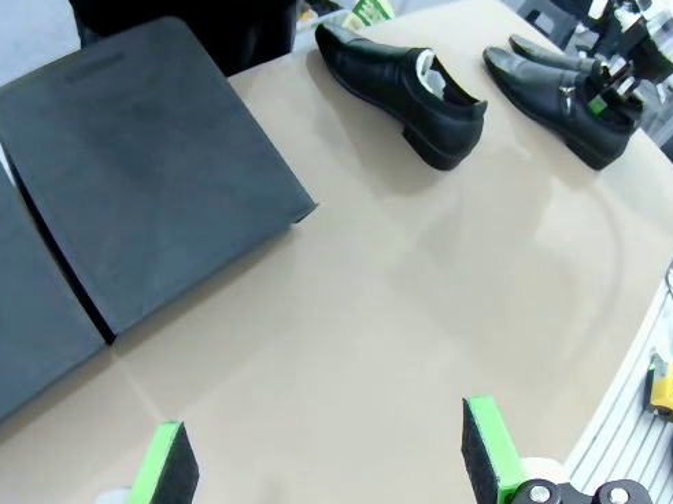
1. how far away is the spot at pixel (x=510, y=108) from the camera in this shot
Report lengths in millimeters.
I'd estimate 726 millimeters.
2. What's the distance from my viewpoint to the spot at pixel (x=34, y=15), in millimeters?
I'd estimate 1794 millimeters.
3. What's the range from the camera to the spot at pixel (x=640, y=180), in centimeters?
Close to 75.5 centimeters.
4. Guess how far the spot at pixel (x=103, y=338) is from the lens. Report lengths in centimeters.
Roughly 36.4 centimeters from the viewpoint.
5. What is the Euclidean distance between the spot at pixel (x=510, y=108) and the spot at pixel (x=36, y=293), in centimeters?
Just about 68.8 centimeters.
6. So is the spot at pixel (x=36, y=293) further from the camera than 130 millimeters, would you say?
Yep
